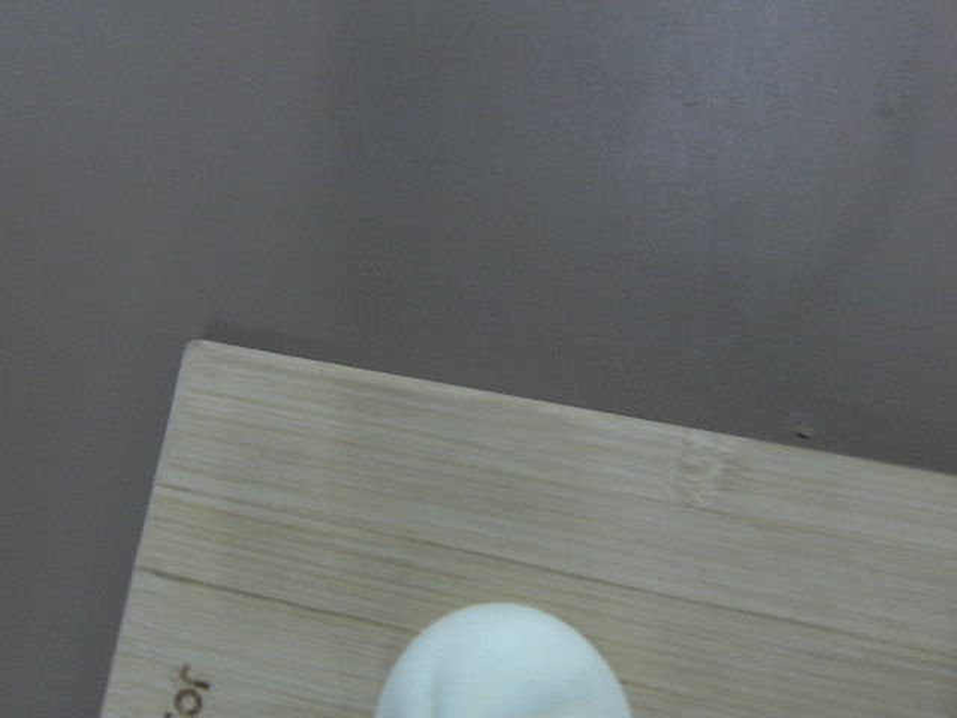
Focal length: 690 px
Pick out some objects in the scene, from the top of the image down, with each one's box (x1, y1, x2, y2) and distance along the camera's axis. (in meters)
1. bamboo cutting board: [103, 343, 957, 718], 0.184 m
2. white round object: [375, 603, 631, 718], 0.150 m

